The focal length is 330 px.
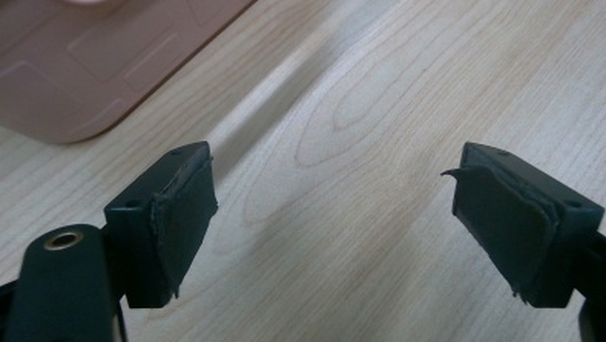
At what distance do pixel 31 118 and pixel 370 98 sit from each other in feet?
0.413

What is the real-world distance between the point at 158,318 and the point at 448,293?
10.2 cm

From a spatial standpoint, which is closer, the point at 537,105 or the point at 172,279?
the point at 172,279

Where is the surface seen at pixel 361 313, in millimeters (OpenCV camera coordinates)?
(20, 49, 115)

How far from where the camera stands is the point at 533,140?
13.0cm

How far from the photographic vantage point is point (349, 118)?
0.138 meters

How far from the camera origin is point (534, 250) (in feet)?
0.227

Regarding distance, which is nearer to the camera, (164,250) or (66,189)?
(164,250)

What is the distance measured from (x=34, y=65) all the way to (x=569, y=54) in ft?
0.665

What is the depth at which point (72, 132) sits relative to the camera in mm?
131

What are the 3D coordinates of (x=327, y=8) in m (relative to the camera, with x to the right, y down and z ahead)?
(0.012, -0.077, 0.157)

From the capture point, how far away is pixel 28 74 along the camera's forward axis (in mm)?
102

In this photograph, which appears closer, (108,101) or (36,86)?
(36,86)

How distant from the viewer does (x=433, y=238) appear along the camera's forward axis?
0.121m

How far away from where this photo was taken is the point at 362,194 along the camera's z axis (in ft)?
0.420

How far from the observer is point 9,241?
5.15 inches

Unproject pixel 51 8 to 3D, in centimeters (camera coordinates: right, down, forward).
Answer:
(-6.9, -4.5, 9.2)

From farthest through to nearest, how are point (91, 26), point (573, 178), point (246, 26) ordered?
point (246, 26)
point (573, 178)
point (91, 26)

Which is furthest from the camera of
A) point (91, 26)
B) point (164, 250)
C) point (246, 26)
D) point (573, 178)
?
point (246, 26)

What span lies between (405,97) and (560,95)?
0.065 meters

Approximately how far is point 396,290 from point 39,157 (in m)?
0.153

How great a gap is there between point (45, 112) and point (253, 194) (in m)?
0.078

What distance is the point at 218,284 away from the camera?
0.121 metres
